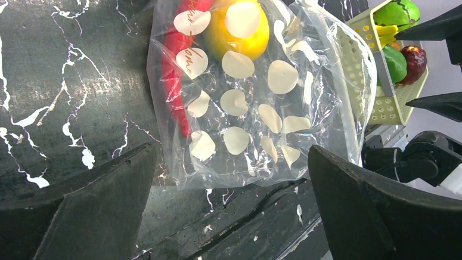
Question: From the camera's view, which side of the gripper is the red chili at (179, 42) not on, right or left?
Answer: right

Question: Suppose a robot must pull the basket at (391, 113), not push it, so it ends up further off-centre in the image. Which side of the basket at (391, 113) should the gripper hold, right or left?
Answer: right

